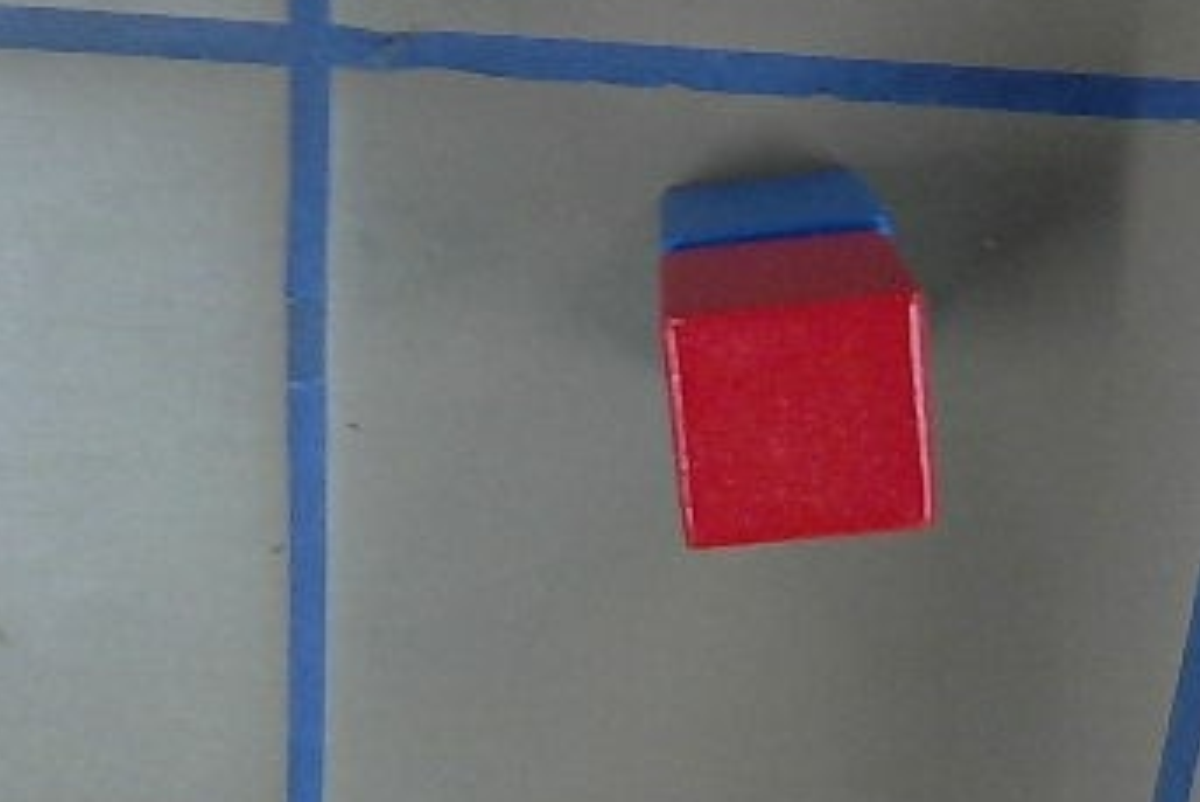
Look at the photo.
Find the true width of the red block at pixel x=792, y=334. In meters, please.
0.048 m
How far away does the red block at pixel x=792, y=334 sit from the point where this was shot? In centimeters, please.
30.2 cm
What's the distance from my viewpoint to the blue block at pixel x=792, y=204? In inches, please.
14.4 in
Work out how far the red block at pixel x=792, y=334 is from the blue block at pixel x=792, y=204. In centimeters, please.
7.1 cm
